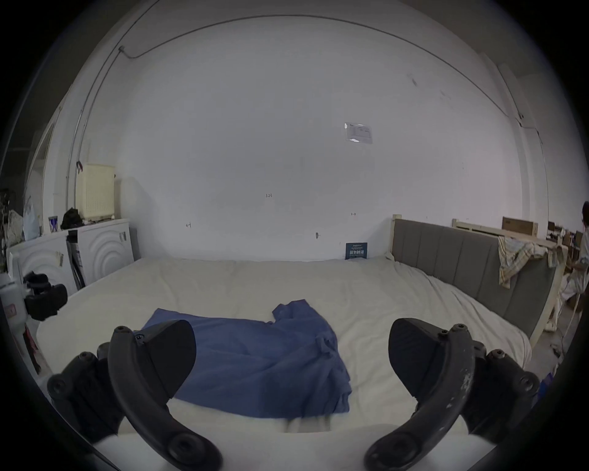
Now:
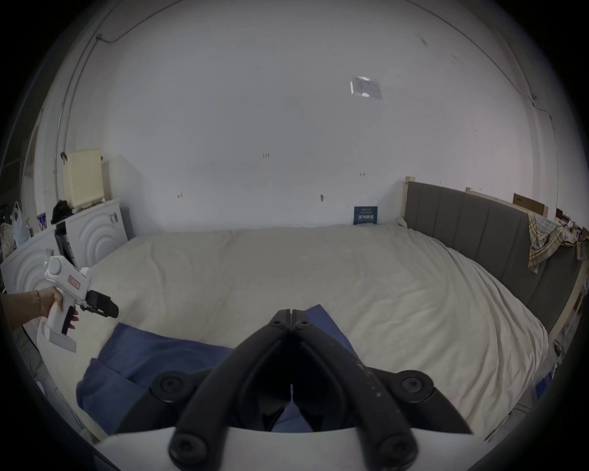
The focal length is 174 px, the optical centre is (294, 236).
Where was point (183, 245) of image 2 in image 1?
[190, 270]
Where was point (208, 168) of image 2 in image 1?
[217, 203]
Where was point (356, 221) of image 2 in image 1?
[348, 256]
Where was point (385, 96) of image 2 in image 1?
[375, 140]
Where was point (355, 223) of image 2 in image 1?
[347, 258]
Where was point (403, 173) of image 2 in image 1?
[391, 211]
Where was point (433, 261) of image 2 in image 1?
[413, 288]
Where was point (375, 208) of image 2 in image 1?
[365, 244]
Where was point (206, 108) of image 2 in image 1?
[218, 147]
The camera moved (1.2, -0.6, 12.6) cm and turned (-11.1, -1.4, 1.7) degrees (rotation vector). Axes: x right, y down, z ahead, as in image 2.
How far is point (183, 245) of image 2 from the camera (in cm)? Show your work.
In image 1: (190, 270)
Lens distortion: too large to triangulate
Depth ≈ 82.8 cm
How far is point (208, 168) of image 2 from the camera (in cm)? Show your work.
In image 1: (217, 203)
Lens distortion: too large to triangulate
Depth ≈ 98.4 cm
